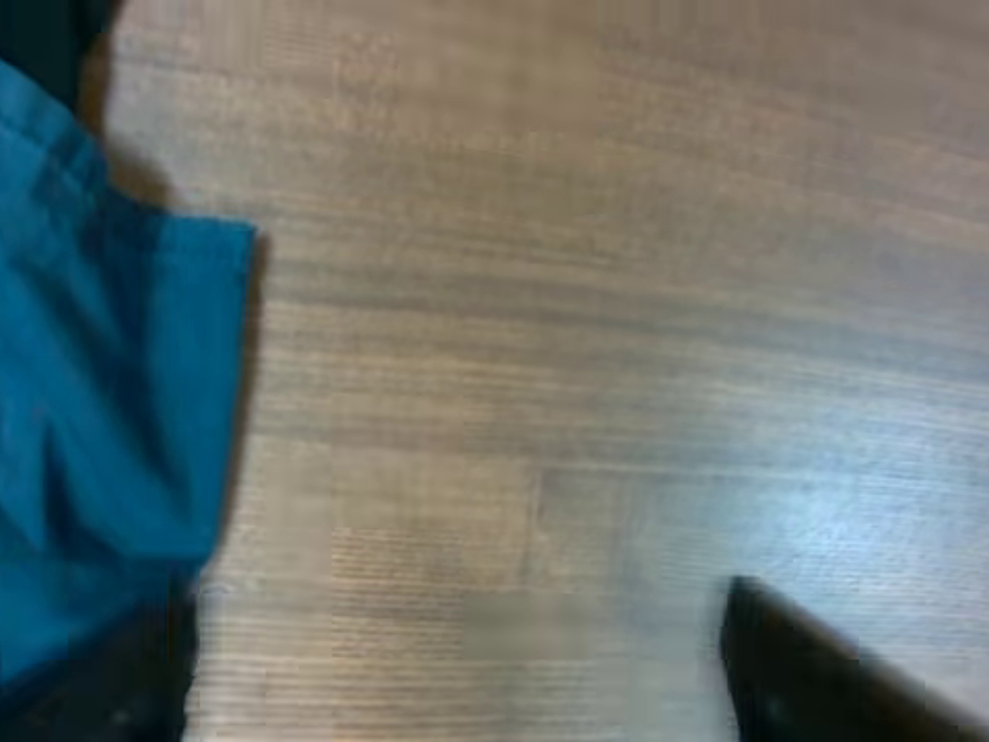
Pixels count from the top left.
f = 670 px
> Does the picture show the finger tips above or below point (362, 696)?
above
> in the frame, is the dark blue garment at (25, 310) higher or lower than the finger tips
higher
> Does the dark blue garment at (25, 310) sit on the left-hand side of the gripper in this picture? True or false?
true
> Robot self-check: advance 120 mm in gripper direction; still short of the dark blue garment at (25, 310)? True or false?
false
